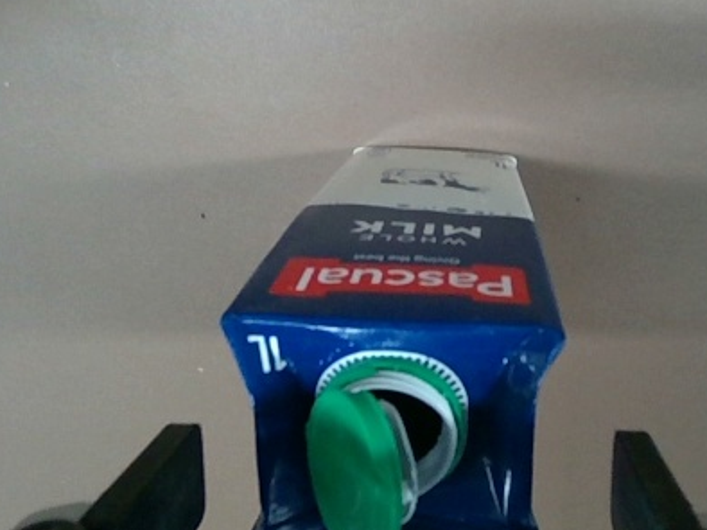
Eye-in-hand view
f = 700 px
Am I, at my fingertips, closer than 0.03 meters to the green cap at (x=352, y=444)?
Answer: No
